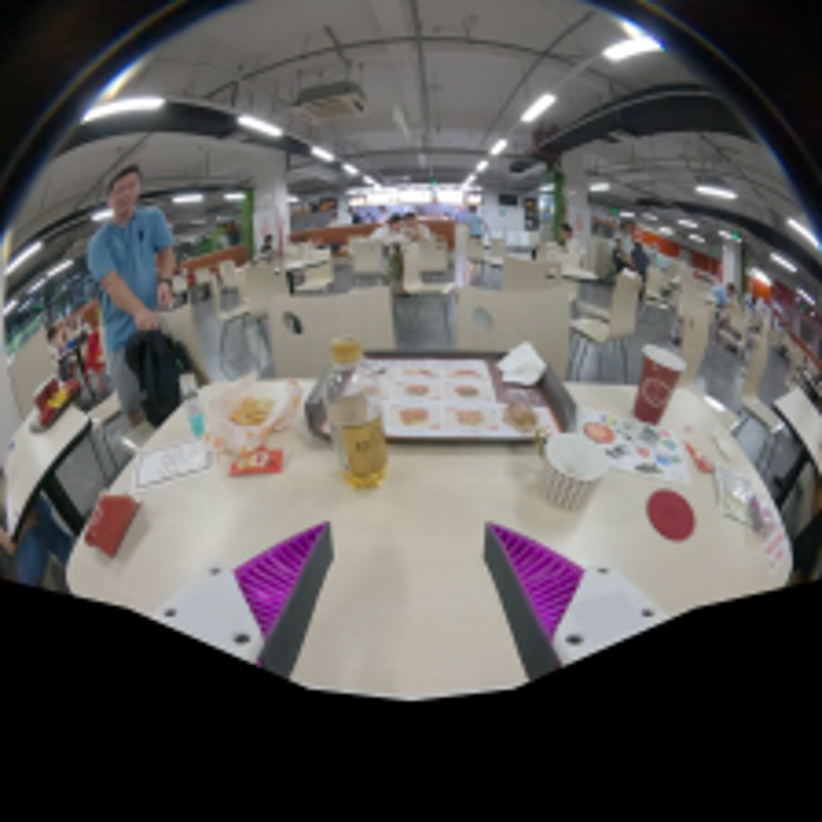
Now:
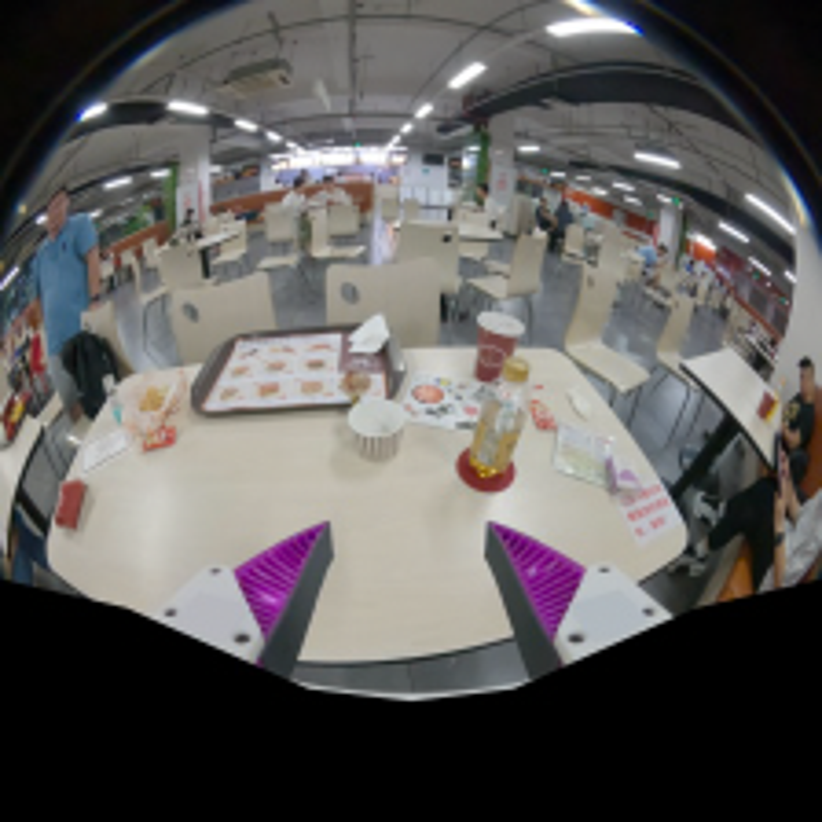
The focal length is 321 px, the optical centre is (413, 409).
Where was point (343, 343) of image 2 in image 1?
[491, 370]
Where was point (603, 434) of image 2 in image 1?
[743, 475]
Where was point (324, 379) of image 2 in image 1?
[484, 410]
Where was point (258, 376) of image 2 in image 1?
[396, 399]
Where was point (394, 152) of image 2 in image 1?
[469, 192]
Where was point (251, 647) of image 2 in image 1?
on the gripper
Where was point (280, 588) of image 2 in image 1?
on the gripper
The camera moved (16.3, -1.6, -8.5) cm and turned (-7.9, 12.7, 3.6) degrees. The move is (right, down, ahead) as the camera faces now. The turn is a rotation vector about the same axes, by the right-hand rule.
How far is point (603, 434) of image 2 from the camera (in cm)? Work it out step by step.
Same point in image 1: (743, 475)
Lens distortion: too large to triangulate
Depth ≈ 52.9 cm
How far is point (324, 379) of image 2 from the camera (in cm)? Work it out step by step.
Same point in image 1: (484, 410)
Lens distortion: small
Corrected for the turn = (484, 410) rotated by (7.9, -12.7, -3.6) degrees = (411, 364)
Parallax in x = 411 − 324 = 87 px
Pixels from centre = 411 − 413 = -2 px
Depth = (focal length × move right − pixels from centre × move ahead) ÷ parallax = (321 × 16.3 − (-2) × (-8.5)) ÷ 87 = (5232.3 − 17) ÷ 87 = 5215.3 ÷ 87 = 59.9 cm
